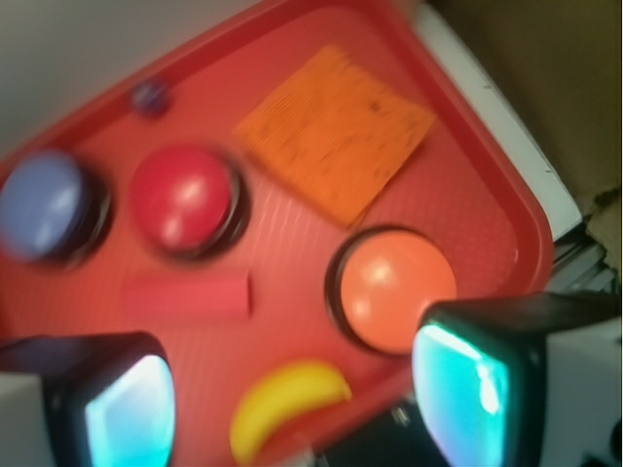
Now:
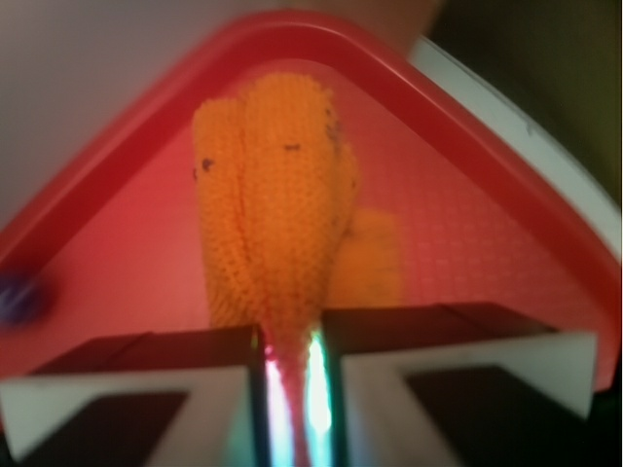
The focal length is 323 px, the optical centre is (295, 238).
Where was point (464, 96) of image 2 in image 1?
[442, 46]
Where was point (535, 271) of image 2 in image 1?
[453, 165]
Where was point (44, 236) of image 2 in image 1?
[154, 72]
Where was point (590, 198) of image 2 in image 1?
[520, 135]
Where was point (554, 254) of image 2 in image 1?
[470, 157]
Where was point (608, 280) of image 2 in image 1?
[506, 181]
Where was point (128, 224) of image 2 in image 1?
[203, 77]
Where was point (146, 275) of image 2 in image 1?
[206, 108]
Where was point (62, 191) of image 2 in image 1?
[172, 47]
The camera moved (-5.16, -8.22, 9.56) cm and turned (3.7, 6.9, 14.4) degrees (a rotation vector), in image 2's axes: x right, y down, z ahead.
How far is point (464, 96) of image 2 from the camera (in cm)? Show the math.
Match in image 1: (442, 46)
Lens distortion: too large to triangulate
Depth ≈ 18.7 cm
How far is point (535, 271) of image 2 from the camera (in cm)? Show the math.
Match in image 1: (453, 165)
Lens distortion: too large to triangulate
Depth ≈ 16.3 cm
